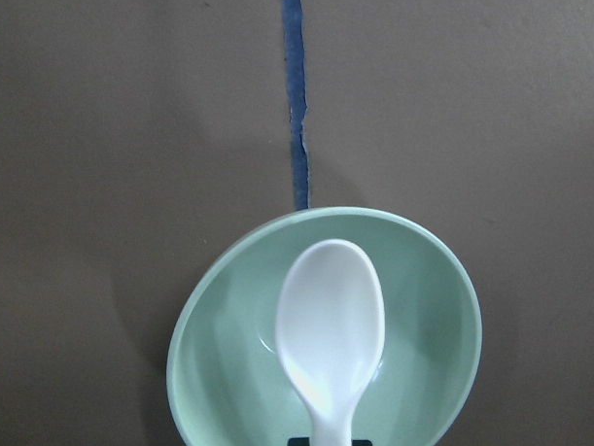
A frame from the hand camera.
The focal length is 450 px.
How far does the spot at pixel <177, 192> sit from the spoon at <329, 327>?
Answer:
The spoon at <329, 327> and the spot at pixel <177, 192> are 10.5 centimeters apart.
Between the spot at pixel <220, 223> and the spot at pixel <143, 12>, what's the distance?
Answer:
The distance of the spot at pixel <220, 223> from the spot at pixel <143, 12> is about 9.7 centimeters.
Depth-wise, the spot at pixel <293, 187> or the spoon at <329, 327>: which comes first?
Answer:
Of the spot at pixel <293, 187> and the spoon at <329, 327>, nearest the camera position is the spoon at <329, 327>.
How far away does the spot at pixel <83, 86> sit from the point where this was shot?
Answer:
The spot at pixel <83, 86> sits 19.3 centimeters from the camera.
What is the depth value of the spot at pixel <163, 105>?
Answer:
The photo places the spot at pixel <163, 105> at a depth of 20.1 centimeters.
